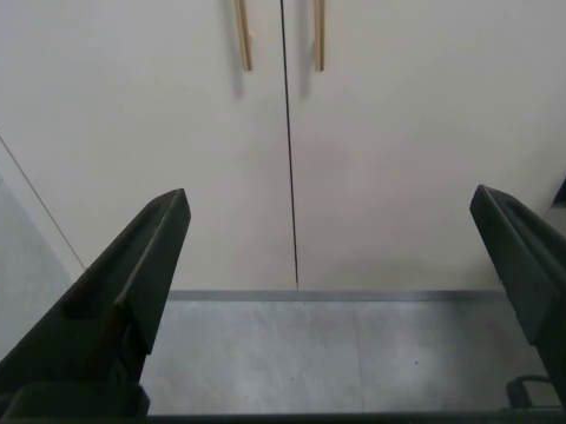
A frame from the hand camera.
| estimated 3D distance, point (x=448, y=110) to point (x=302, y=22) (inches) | 8.4 |
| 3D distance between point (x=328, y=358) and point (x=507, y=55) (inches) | 24.7 |
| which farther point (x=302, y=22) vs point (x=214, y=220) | point (x=214, y=220) |
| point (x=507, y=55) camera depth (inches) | 16.7 |
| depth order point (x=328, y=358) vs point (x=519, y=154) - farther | point (x=328, y=358) |
